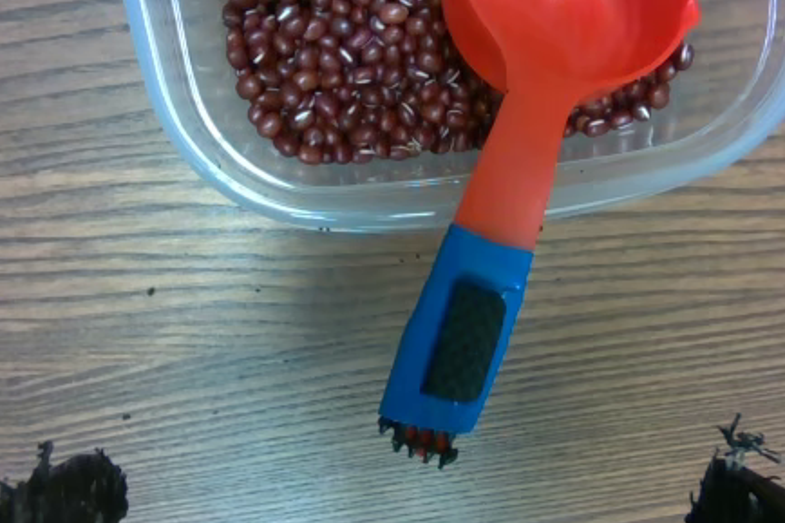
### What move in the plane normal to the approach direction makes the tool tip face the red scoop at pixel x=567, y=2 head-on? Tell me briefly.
Approximately 3.6 centimetres to the right and 7.2 centimetres up.

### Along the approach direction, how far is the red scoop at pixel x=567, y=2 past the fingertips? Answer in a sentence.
It's 8.5 centimetres.

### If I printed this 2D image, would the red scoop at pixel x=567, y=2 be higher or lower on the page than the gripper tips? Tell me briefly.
The red scoop at pixel x=567, y=2 is higher in the 2D image.

